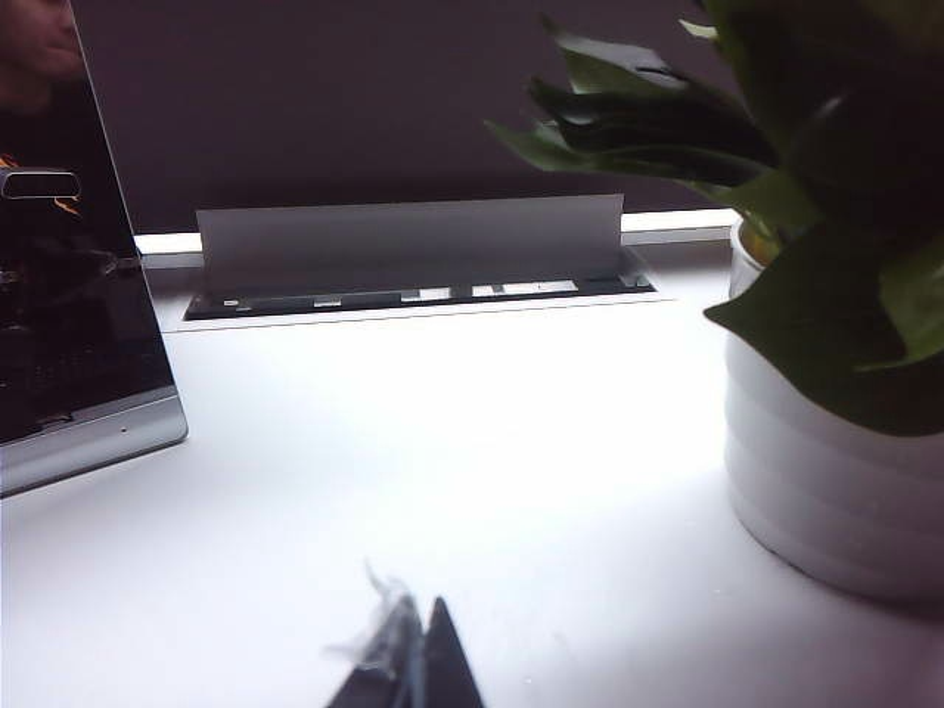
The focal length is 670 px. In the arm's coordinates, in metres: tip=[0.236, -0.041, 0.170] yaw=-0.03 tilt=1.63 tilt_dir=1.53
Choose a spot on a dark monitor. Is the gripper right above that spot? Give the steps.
Dark monitor: at (90, 401)
Where the gripper would land: below the picture
Gap right in the picture: about -0.195 m
Gap up in the picture: about 0.229 m
Picture right, in the arm's axes = (cos(yaw), sin(yaw)) = (cos(-0.03), sin(-0.03)) = (1.000, -0.030)
Picture up, in the arm's axes = (-sin(yaw), cos(yaw)) = (0.030, 1.000)
Move = gap right * picture right + gap up * picture up = -0.195 * (1.000, -0.030) + 0.229 * (0.030, 1.000) = (-0.188, 0.235) m
Target = tip + move = (0.236, -0.041) + (-0.188, 0.235) = (0.048, 0.194) m
Length of the move = sqrt((-0.188)^2 + 0.235^2) = 0.301 m
Lined up (within 0.02 m)? 0.301 >= 0.02, so no
